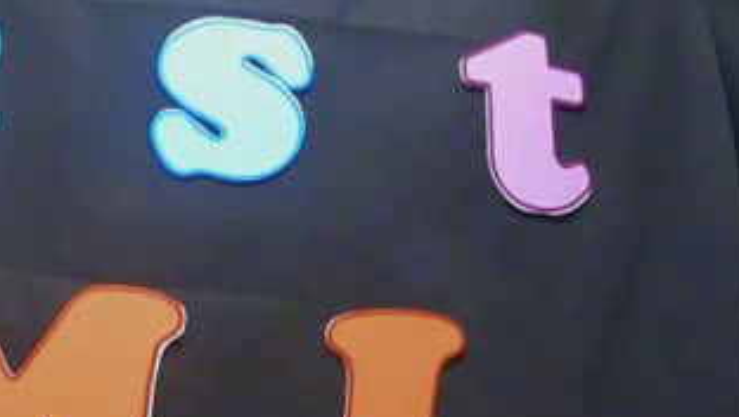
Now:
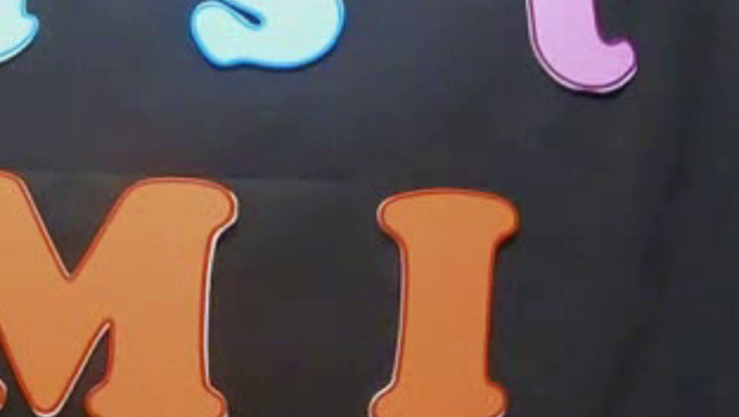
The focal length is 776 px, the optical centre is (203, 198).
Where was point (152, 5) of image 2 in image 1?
[114, 108]
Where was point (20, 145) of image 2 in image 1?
out of view
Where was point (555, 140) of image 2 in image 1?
[506, 262]
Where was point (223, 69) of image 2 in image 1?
[181, 179]
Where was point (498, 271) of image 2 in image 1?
[442, 389]
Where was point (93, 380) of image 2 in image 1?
out of view
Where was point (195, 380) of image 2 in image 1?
out of view
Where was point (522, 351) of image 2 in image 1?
out of view
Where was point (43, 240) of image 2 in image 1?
out of view
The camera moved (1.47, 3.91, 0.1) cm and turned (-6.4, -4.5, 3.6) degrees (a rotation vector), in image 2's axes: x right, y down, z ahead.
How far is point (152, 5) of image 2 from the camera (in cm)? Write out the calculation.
Match in image 1: (114, 108)
Lens distortion: too large to triangulate
Depth by eye ≈ 86.3 cm
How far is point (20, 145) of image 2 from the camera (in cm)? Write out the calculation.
Match in image 1: out of view, so can't triangulate
Depth by eye ≈ 83.6 cm
